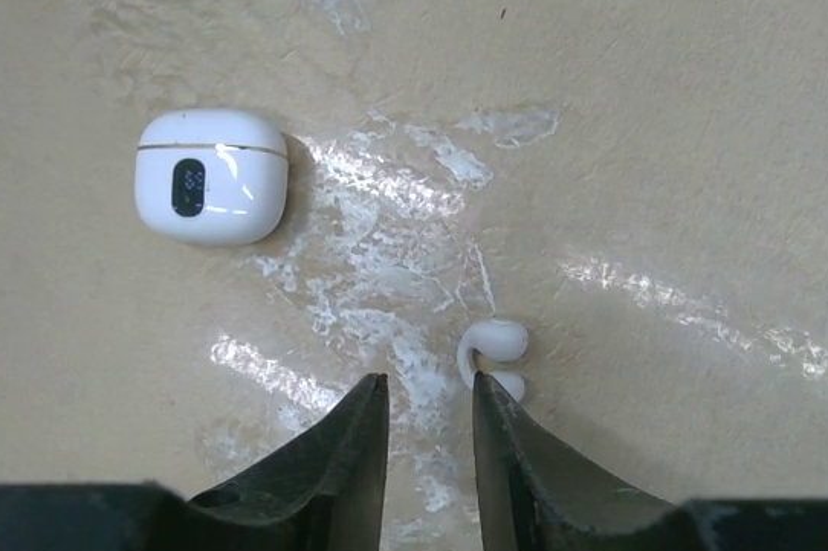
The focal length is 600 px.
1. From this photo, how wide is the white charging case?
Probably around 5.1 centimetres.
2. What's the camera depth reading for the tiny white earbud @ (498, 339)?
18.2 centimetres or so.
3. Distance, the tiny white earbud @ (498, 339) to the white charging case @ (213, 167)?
The distance is about 10.6 centimetres.
